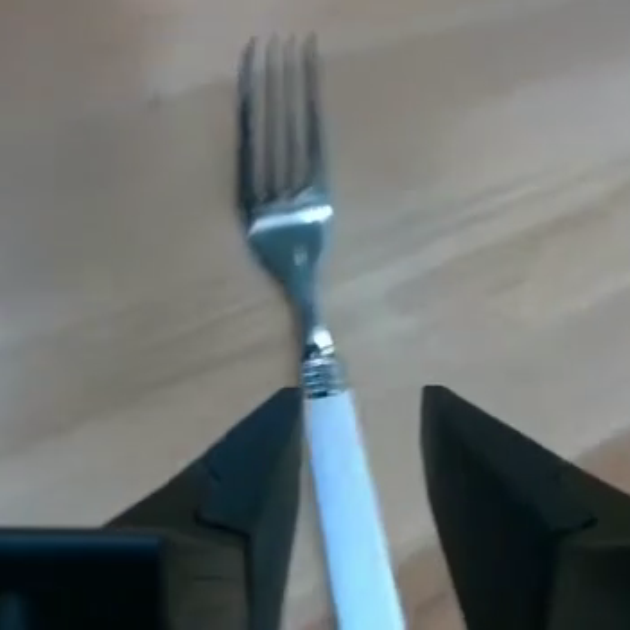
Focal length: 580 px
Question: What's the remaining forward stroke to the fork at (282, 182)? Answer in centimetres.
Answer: around 5.9 cm

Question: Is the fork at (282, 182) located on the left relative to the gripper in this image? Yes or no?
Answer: yes

